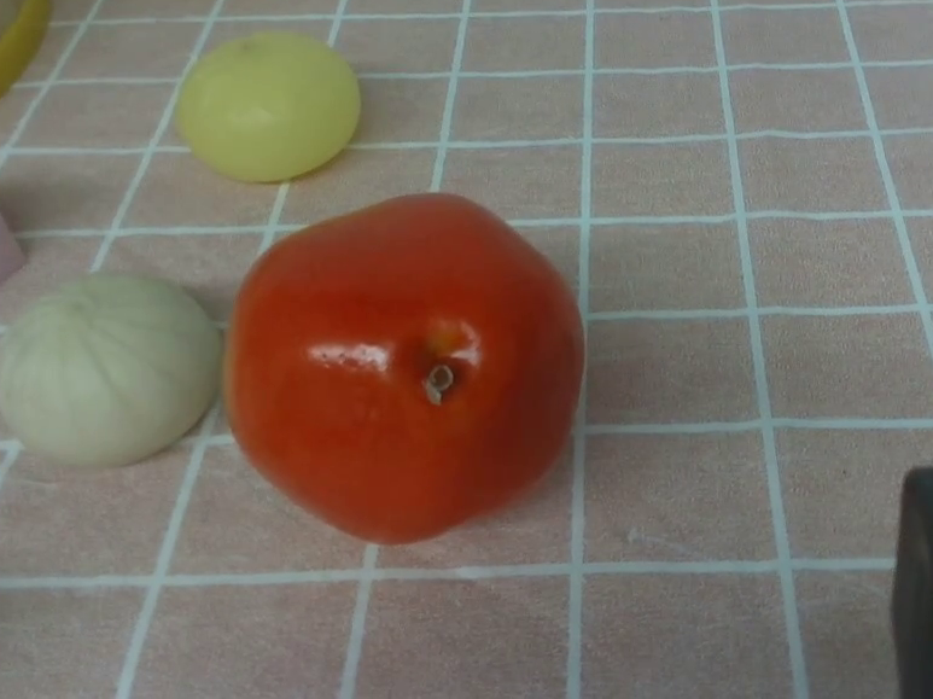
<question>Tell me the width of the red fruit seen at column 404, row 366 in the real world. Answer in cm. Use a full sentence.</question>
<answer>From the image, the width of the red fruit seen at column 404, row 366 is estimated at 7.6 centimetres.</answer>
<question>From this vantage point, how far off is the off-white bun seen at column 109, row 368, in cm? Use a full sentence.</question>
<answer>The camera is separated from the off-white bun seen at column 109, row 368 by 26.5 centimetres.</answer>
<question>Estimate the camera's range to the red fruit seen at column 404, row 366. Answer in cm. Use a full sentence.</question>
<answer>In this image, the depth of the red fruit seen at column 404, row 366 is roughly 21.3 centimetres.</answer>
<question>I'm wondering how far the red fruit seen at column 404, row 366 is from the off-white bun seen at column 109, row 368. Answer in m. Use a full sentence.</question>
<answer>The Euclidean distance from the off-white bun seen at column 109, row 368 to the red fruit seen at column 404, row 366 measures 0.097 metres.</answer>
